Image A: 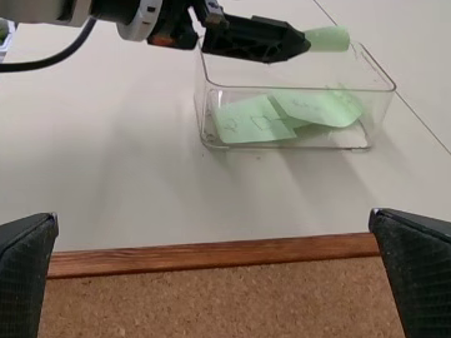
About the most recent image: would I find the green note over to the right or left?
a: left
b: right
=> b
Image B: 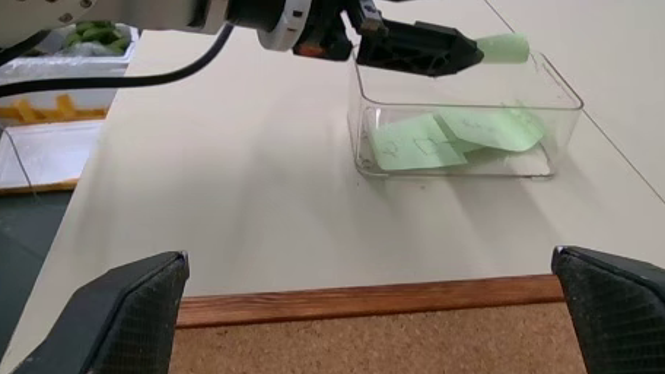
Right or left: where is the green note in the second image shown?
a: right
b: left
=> a
